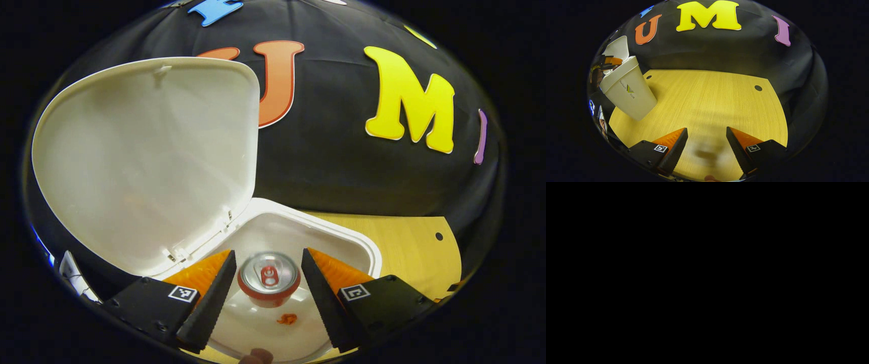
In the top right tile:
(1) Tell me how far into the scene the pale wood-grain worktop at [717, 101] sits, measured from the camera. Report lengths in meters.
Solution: 0.369 m
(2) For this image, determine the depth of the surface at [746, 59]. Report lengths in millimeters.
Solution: 402 mm
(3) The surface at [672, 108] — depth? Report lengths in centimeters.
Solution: 33.7 cm
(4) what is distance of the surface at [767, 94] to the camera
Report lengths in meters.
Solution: 0.388 m
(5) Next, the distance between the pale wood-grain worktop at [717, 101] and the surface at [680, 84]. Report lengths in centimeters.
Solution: 25.1 cm
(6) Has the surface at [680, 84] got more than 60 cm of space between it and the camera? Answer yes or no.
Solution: no
